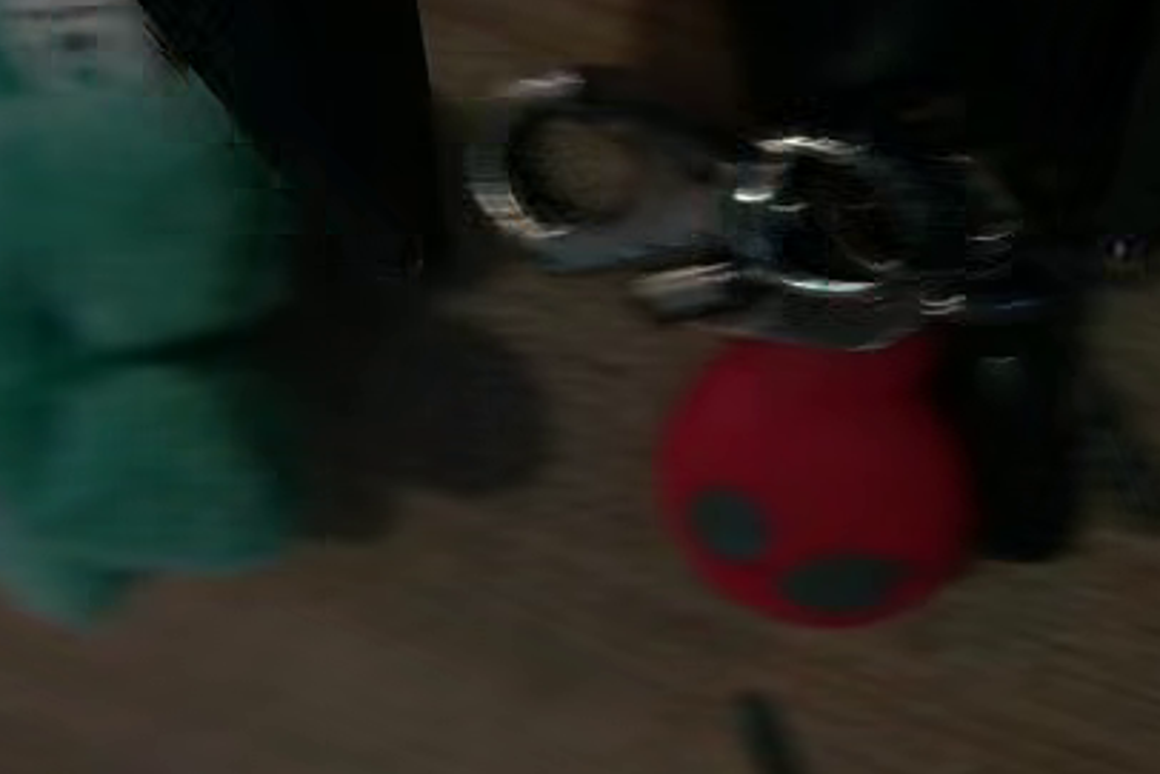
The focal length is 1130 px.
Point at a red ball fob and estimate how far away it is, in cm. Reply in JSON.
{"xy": [815, 472], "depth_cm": 12.5}
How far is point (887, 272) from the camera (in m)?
0.112
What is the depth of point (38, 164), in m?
0.125
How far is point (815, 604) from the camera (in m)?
0.136
